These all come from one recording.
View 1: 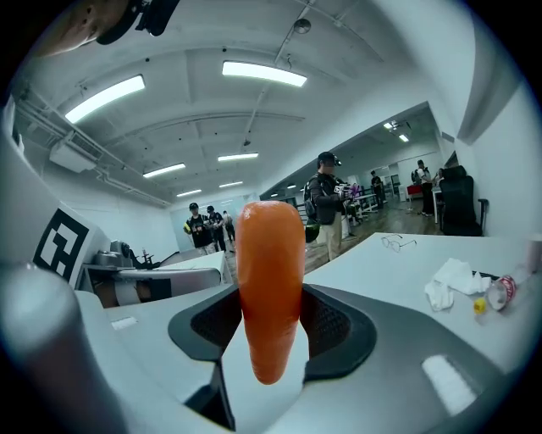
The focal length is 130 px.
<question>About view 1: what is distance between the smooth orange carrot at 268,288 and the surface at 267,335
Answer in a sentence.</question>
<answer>The 3D distance between the smooth orange carrot at 268,288 and the surface at 267,335 comes to 5 centimeters.</answer>
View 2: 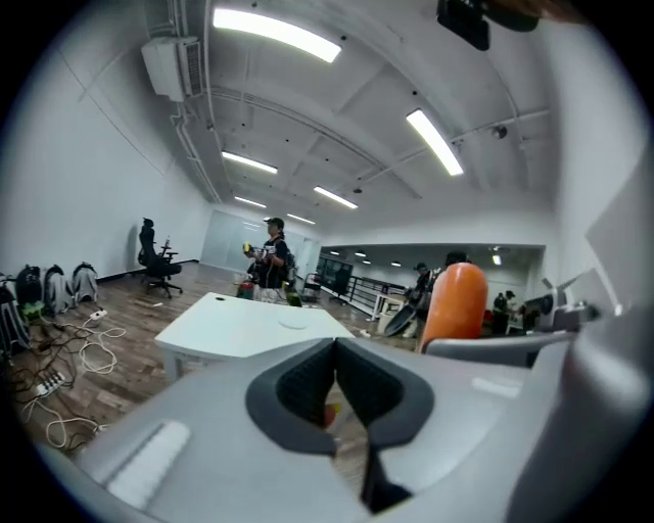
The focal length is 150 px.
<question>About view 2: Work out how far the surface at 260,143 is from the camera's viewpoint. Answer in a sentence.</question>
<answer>The surface at 260,143 lies at roughly 281 centimeters from the camera.</answer>
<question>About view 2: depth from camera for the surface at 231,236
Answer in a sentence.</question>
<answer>The camera sees the surface at 231,236 at a depth of 485 centimeters.</answer>
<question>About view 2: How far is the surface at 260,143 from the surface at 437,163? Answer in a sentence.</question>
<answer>A string stretched from the surface at 260,143 to the surface at 437,163 would measure 373 centimeters.</answer>
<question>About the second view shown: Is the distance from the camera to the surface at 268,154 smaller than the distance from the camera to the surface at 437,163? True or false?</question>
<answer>False.</answer>
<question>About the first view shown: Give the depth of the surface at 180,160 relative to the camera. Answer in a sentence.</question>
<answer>Relative to the camera, the surface at 180,160 sits at a depth of 357 centimeters.</answer>
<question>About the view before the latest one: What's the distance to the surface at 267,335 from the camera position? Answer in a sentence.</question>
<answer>Relative to the camera, the surface at 267,335 sits at a depth of 8 centimeters.</answer>
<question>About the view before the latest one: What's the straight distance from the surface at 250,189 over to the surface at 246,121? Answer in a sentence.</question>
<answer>A string stretched from the surface at 250,189 to the surface at 246,121 would measure 326 centimeters.</answer>
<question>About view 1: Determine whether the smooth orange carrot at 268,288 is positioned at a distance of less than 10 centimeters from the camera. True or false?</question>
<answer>True.</answer>
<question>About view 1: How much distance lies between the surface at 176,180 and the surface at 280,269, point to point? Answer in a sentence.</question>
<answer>Measured point to point, the surface at 176,180 and the surface at 280,269 are 654 centimeters apart.</answer>
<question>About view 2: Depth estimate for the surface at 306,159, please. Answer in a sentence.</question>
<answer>The image puts the surface at 306,159 at a depth of 329 centimeters.</answer>
